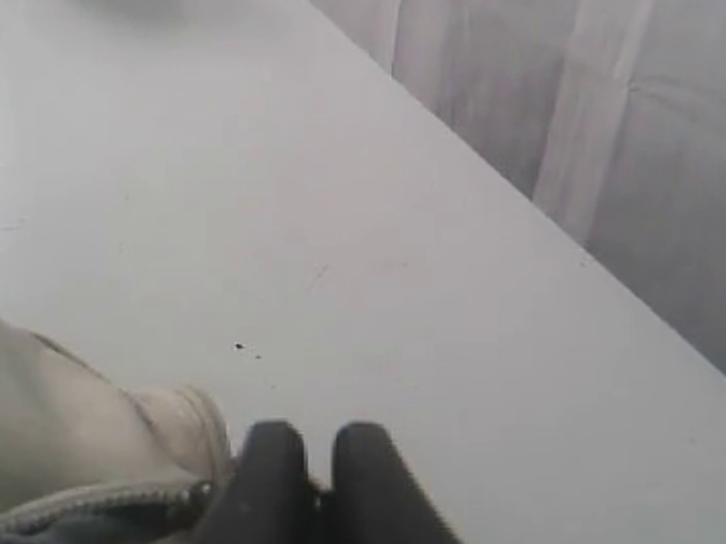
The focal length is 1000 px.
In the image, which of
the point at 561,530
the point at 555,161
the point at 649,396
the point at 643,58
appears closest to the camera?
the point at 561,530

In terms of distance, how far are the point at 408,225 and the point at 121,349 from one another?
19.2cm

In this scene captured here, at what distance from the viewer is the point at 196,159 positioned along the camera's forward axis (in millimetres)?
618

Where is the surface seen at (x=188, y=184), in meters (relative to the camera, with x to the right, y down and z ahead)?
(-0.104, -0.053, 0.595)

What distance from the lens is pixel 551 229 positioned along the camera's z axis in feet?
1.989

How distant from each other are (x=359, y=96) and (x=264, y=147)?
103 mm

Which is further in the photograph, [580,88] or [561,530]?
[580,88]

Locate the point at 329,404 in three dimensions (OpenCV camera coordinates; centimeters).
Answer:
(-1.6, 6.1, 46.8)

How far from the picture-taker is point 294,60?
74.2 cm

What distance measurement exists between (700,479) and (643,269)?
22.5 cm

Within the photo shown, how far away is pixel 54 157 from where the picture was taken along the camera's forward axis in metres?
0.600

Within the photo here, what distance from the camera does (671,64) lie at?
1.957 ft

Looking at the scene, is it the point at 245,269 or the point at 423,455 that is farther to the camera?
the point at 245,269

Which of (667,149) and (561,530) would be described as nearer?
(561,530)

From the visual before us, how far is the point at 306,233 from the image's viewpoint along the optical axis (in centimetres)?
57.1

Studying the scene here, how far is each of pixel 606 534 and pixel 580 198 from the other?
318 mm

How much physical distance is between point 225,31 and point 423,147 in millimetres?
206

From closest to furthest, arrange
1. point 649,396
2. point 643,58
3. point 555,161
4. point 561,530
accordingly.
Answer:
1. point 561,530
2. point 649,396
3. point 643,58
4. point 555,161

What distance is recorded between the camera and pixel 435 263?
564 mm

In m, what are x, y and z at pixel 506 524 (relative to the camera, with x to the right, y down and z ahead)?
(0.059, 0.105, 0.426)

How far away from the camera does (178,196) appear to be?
0.584 m

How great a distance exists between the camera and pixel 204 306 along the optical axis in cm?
51.0

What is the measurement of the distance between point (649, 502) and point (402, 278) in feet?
0.564
